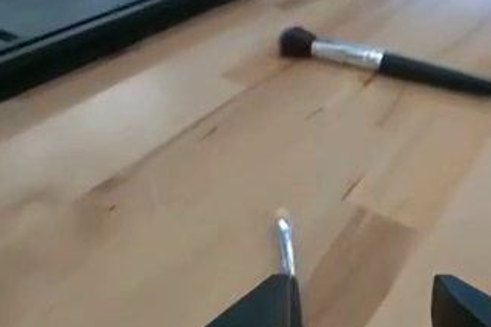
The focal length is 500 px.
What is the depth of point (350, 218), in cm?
21.2
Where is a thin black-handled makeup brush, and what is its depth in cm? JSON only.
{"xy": [301, 45], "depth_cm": 32.0}
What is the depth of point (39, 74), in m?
0.29
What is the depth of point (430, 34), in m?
0.36
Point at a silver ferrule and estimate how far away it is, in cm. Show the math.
Location: (352, 54)
Opposite edges: (311, 44), (380, 60)
Apparent size = sqrt((380 - 311)^2 + (60 - 44)^2) = 71 px
Real size: about 4.6 cm
Depth = focal length * real size / apparent size = 500 * 4.6 / 71 = 32.4 cm
